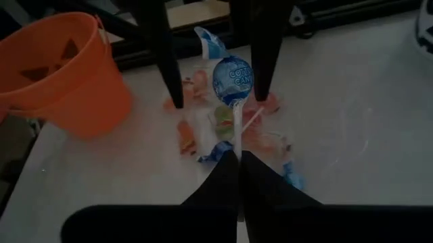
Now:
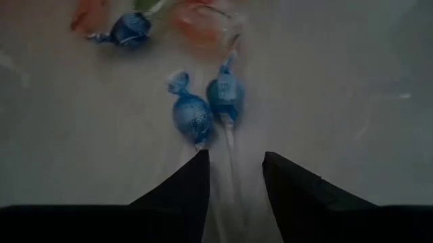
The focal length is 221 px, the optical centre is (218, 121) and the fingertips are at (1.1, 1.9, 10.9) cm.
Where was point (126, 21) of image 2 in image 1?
[219, 147]
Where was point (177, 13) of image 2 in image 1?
[249, 138]
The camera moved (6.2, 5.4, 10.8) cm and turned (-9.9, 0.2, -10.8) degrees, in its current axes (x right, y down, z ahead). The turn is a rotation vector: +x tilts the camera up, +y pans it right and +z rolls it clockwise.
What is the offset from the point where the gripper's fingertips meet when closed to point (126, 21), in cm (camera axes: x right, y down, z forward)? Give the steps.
In image 1: (219, 147)
Lens distortion: small
Without the rotation = (219, 147) rotated by (9.9, -0.2, 10.8) degrees = (217, 109)
Shift in x = 217 − 126 = 91 px
Pixels from centre = 217 − 218 = -1 px
Depth = (focal length × move right − pixels from centre × move ahead) ÷ shift = (221 × 6.2 − (-1) × 10.8) ÷ 91 = (1370.2 − (-10.8)) ÷ 91 = 1381 ÷ 91 = 15.2 cm
Right of the camera = (x − centre x) × depth ÷ focal length = (126 − 218) × 15.2 ÷ 221 = -6.3 cm
Down from the camera = (y − centre y) × depth ÷ focal length = (21 − 121) × 15.2 ÷ 221 = -6.9 cm
Offset = (right, down, depth) − fingertips = (-6.3, -6.9, 15.2) − (1.1, 1.9, 10.9) = (-7.4, -8.8, 4.3) cm
Between the fingers? no
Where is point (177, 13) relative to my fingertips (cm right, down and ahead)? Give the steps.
In image 1: (249, 138)
Lens distortion: small
Without the rotation = (249, 138) rotated by (9.9, -0.2, 10.8) degrees = (248, 105)
Shift in y = 105 − 13 = 92 px
Pixels from centre = 105 − 121 = -16 px
Depth = (focal length × move down − pixels from centre × move ahead) ÷ shift = (221 × 5.4 − (-16) × 10.8) ÷ 92 = (1193.4 − (-172.8)) ÷ 92 = 1366.2 ÷ 92 = 14.8 cm
Right of the camera ≈ -2.8 cm
Down from the camera ≈ -7.4 cm
Offset = (right, down, depth) − fingertips = (-2.8, -7.4, 14.8) − (1.1, 1.9, 10.9) = (-3.9, -9.3, 3.9) cm
Between the fingers? no
